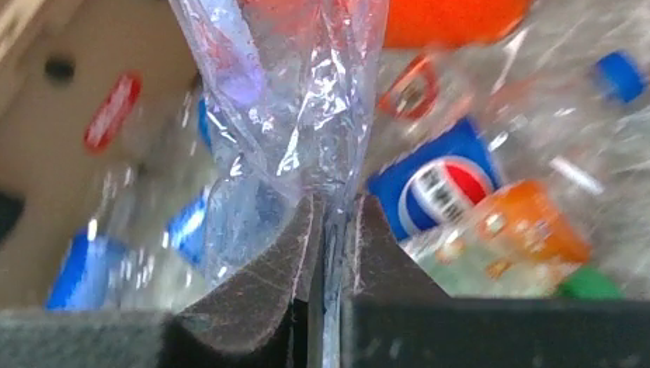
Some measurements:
lens-to-point 138,40 distance - 22.0 inches
lens-to-point 17,96 distance - 19.4 inches
lens-to-point 399,69 distance - 18.9 inches
lens-to-point 251,311 distance - 3.2 inches
lens-to-point 310,167 distance - 5.2 inches
lens-to-point 152,260 distance - 17.9 inches
3D distance between point 310,167 and point 251,311 - 2.2 inches
point 522,231 range from camera - 11.7 inches
